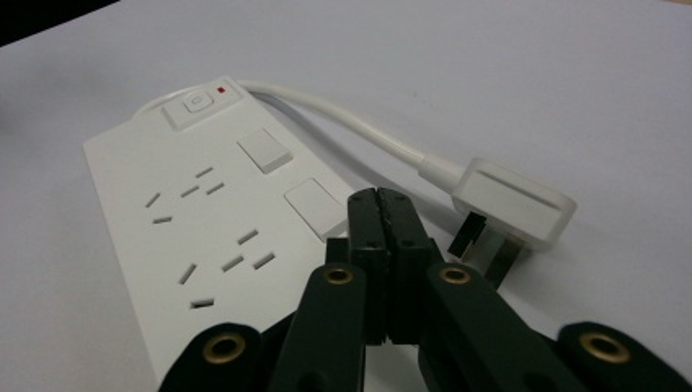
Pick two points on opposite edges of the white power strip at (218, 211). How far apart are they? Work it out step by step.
Actual span: about 8.2 cm
Opposite edges: (119, 259), (320, 162)
Span in the image = sqrt((320 - 119)^2 + (259 - 162)^2) = 223 px
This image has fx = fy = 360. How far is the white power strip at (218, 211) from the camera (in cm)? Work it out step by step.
Depth = focal length * actual span / span in the image = 360 * 8.2 / 223 = 13.2 cm
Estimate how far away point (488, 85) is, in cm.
20.3
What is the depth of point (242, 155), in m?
0.15
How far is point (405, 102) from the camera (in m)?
0.20
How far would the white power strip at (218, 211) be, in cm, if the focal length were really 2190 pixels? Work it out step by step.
Depth = focal length * actual span / span in the image = 2190 * 8.2 / 223 = 80.5 cm
